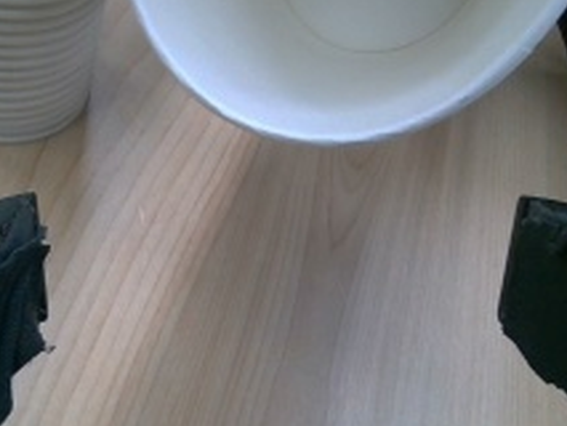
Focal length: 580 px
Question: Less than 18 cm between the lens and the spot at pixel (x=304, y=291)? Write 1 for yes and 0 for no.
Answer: 0

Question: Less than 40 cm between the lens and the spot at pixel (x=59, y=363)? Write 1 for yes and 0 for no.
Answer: 1

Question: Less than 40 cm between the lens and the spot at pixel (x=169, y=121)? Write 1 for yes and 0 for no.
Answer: 1

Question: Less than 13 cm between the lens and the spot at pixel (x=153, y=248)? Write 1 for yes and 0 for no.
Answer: 0

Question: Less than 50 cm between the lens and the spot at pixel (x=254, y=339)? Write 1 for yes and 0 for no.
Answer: 1

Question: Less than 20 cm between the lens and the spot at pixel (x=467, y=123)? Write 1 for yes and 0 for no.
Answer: 0

